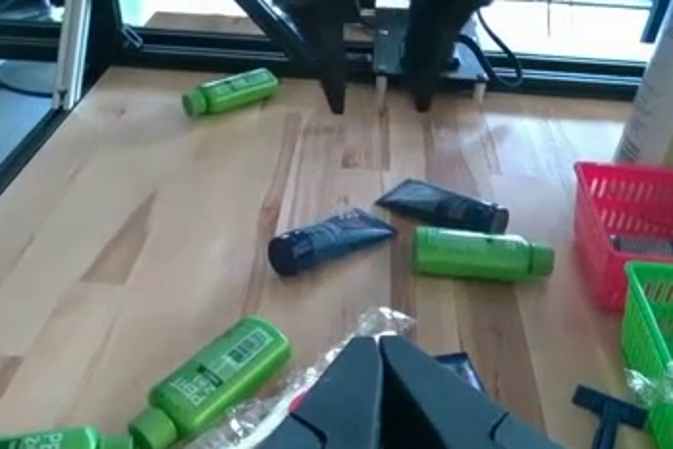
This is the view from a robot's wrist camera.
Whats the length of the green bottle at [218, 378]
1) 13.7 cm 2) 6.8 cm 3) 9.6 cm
3

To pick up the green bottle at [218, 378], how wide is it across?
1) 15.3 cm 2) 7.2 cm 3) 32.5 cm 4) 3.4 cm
4

